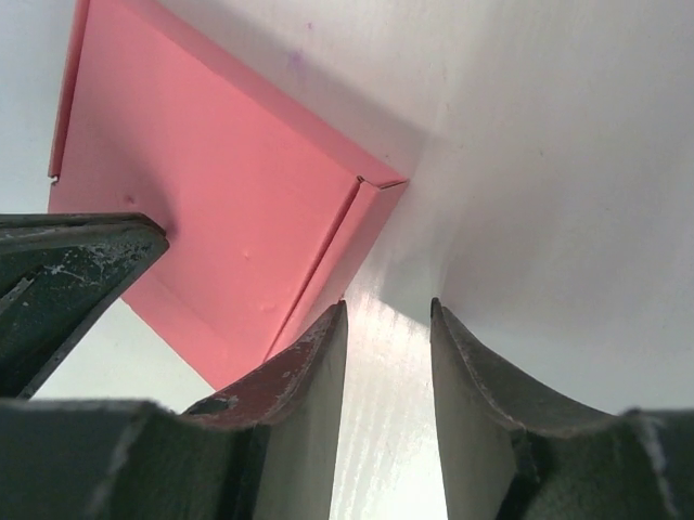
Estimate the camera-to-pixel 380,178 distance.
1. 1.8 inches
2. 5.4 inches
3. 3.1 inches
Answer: 2.
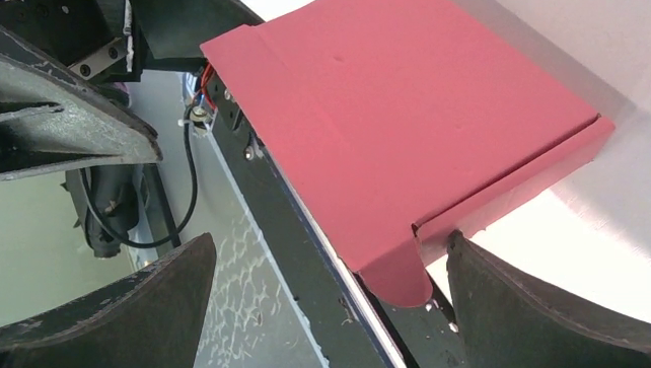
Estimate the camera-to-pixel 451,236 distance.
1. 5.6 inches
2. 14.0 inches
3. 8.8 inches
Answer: 1.
